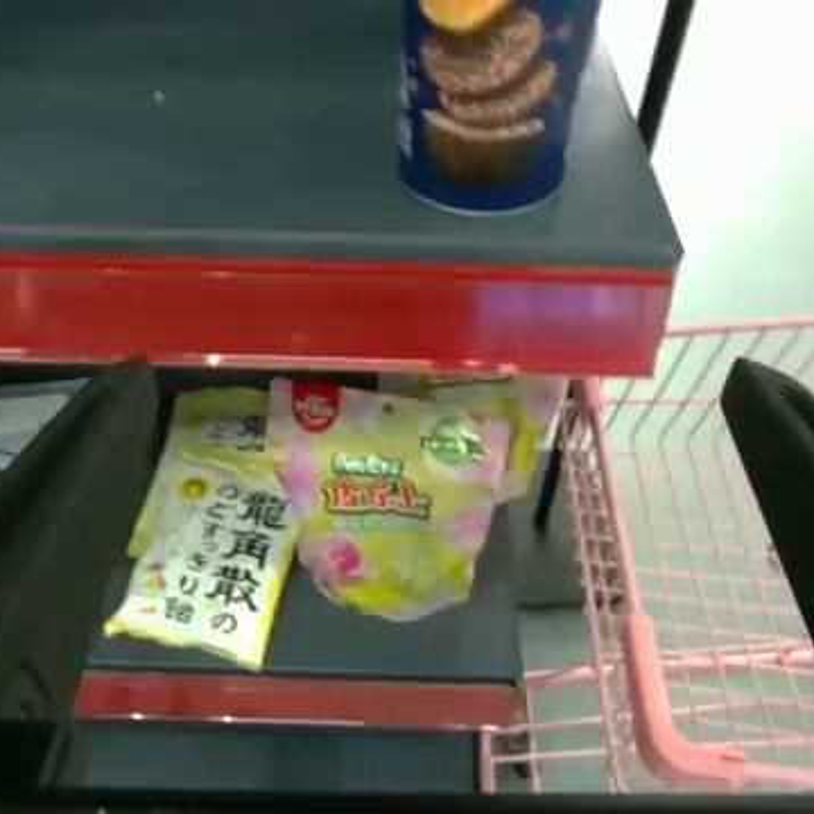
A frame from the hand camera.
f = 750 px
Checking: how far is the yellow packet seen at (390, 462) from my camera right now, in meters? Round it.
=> Around 0.51m.
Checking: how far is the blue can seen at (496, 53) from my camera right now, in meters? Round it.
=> Around 0.22m.
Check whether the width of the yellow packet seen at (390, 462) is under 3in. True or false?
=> False.
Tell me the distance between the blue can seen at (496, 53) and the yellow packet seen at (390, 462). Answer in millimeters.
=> ~323mm
